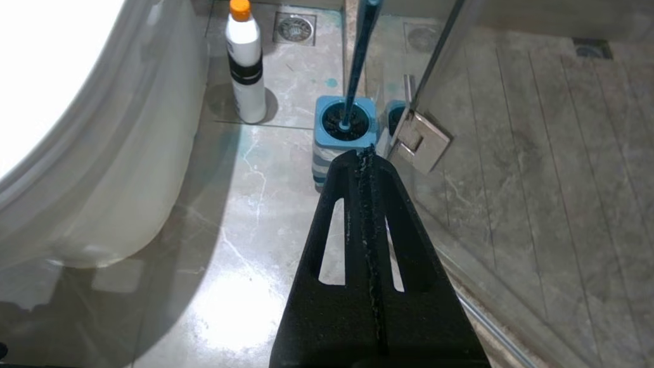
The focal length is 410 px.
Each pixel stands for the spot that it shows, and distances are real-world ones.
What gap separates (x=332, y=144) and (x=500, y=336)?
1.194 ft

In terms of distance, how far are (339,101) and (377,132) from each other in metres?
0.076

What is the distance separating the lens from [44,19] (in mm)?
341

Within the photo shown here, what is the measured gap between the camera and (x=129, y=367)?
58.5 cm

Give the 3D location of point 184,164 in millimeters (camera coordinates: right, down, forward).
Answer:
(-260, -35, 739)

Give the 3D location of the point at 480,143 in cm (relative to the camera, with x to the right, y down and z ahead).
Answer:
(16.1, -4.3, 43.1)

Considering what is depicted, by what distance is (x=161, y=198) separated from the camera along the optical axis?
2.226 ft

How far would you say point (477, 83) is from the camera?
0.381 metres

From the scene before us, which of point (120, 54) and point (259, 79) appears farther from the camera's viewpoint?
point (259, 79)

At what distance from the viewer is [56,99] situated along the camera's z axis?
308mm

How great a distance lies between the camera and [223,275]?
651mm

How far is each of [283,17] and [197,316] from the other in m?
0.636

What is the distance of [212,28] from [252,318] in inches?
23.67

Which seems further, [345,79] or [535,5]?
[345,79]

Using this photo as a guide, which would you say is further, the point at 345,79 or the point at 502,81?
the point at 345,79

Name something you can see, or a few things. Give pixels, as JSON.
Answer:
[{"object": "toilet brush", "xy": [365, 39]}]

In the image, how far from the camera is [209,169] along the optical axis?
72.9cm

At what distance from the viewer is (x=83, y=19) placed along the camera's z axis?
34.1 centimetres
